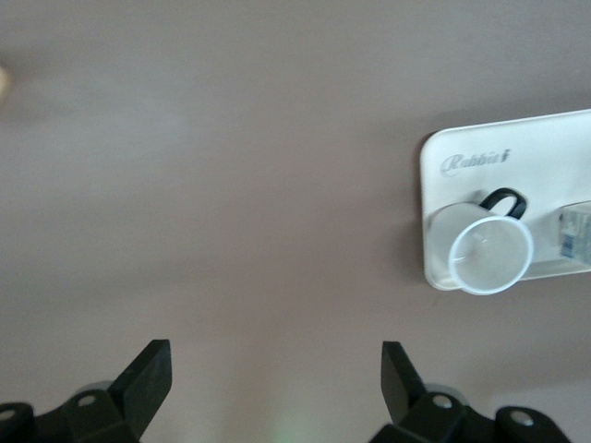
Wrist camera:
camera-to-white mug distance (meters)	0.487
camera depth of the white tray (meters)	0.459
